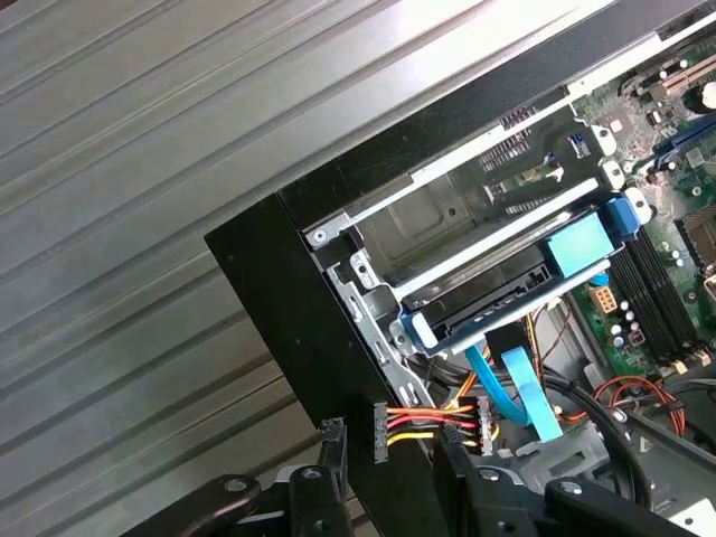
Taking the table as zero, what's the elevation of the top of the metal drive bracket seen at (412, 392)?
roughly 17.3 cm

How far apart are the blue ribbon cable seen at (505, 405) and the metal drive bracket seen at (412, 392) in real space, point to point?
roughly 6.1 cm

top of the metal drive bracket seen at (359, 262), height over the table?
roughly 16.3 cm

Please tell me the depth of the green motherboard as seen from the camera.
roughly 34.5 cm

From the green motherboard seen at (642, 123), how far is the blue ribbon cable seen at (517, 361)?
roughly 29.7 cm

